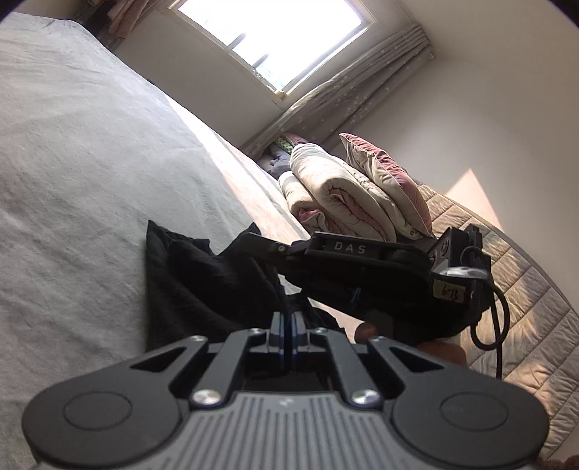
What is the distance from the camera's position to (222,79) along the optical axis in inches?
73.87

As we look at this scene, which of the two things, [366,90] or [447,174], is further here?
[366,90]

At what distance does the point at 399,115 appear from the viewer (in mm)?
2015

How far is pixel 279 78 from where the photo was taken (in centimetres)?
211.8

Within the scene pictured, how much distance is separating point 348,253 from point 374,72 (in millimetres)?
2599

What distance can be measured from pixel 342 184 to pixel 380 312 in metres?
0.836

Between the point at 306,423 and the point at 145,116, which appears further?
the point at 145,116

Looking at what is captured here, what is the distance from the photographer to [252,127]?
85.92 inches

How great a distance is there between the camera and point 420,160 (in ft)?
5.329

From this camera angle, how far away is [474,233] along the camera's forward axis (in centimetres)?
17.5

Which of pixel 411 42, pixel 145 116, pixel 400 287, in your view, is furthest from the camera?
pixel 411 42

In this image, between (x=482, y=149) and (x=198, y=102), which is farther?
(x=198, y=102)

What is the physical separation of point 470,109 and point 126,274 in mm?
2283

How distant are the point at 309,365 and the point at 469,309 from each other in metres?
0.127

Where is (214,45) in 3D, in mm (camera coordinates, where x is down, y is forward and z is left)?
(-1722, 1674, 585)

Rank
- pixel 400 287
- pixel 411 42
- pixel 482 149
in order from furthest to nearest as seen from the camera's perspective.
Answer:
pixel 411 42, pixel 482 149, pixel 400 287

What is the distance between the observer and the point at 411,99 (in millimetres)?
1994

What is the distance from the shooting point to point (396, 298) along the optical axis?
17.8 centimetres

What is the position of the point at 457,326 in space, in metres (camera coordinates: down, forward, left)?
(0.053, 0.165, -0.127)

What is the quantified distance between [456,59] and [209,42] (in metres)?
2.346

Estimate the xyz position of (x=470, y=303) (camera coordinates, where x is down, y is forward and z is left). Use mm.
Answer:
(33, 151, -126)

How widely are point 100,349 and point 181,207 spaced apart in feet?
0.877

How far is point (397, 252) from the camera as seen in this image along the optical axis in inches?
6.30
